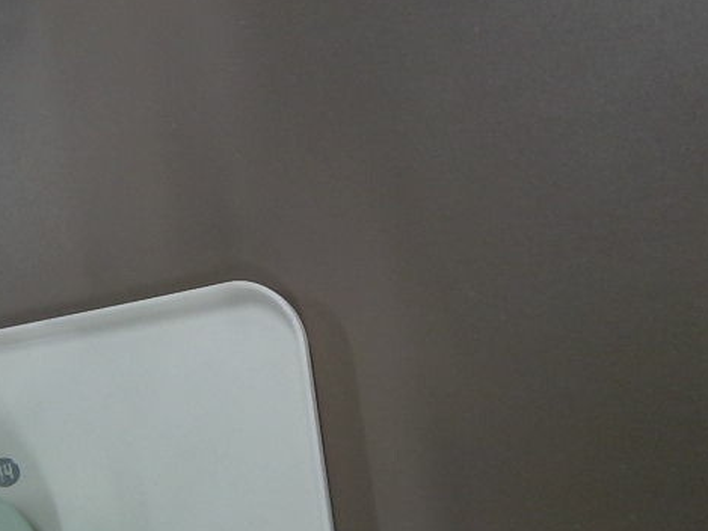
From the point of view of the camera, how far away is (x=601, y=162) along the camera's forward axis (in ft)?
0.937

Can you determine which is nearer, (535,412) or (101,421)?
(535,412)

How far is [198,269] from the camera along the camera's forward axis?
34.6 cm

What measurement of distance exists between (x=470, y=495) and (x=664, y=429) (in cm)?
8.0

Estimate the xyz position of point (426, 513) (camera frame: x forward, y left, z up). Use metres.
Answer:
(0.300, -0.031, -0.107)

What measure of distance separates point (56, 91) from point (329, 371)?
0.224 m

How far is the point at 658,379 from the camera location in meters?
0.274

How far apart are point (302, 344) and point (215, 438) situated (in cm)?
6.8

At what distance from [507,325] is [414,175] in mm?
76

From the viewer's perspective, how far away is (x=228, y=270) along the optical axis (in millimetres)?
340

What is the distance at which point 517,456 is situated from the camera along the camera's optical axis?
289mm

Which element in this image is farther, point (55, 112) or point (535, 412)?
point (55, 112)

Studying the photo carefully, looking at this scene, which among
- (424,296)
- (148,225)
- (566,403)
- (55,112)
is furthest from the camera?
(55,112)

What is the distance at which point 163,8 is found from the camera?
36.2cm

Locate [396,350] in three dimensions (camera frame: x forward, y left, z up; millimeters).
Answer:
(309, -18, -38)

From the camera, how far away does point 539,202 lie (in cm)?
29.2

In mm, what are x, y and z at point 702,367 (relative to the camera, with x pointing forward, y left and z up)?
(269, -130, -38)

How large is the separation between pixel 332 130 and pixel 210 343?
0.119 metres

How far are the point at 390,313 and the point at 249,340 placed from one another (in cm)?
7.1

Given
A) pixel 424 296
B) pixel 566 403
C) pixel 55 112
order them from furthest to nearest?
pixel 55 112 → pixel 424 296 → pixel 566 403

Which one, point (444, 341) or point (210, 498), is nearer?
point (444, 341)

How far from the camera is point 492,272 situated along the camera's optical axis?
0.975 feet

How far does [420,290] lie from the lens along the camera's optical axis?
1.007ft
